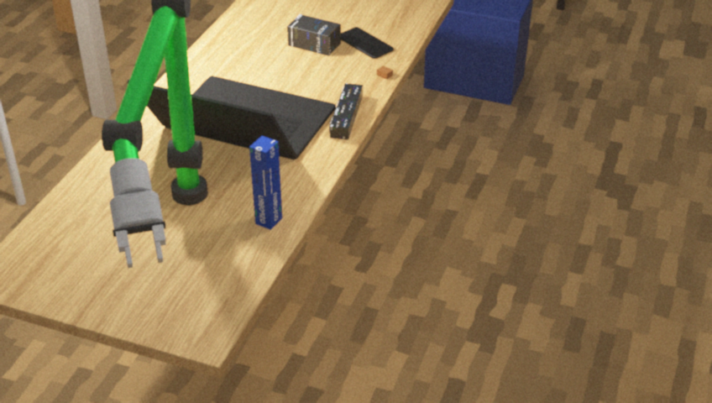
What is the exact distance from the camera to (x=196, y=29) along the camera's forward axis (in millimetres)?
4335

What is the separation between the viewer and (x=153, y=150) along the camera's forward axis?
8.050ft

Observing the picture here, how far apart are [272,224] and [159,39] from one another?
46.2cm

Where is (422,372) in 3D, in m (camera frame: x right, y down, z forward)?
(0.184, 0.470, 2.856)

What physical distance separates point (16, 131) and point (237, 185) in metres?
1.715

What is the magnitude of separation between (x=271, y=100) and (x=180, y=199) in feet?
1.451

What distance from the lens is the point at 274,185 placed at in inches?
85.78

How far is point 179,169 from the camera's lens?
2251mm

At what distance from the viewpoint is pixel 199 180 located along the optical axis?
2.308 metres

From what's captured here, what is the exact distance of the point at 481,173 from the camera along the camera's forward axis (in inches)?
140.32

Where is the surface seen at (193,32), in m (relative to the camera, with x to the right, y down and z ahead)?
(-0.676, -0.704, 4.319)

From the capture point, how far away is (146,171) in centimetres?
197.5

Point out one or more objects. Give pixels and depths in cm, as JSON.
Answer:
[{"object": "box", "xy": [346, 112], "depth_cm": 252.0}]

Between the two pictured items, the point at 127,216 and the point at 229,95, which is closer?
the point at 127,216

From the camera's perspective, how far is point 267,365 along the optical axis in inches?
113.16

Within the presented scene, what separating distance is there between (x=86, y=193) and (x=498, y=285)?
52.59 inches

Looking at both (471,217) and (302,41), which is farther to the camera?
(471,217)

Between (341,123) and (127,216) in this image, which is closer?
(127,216)
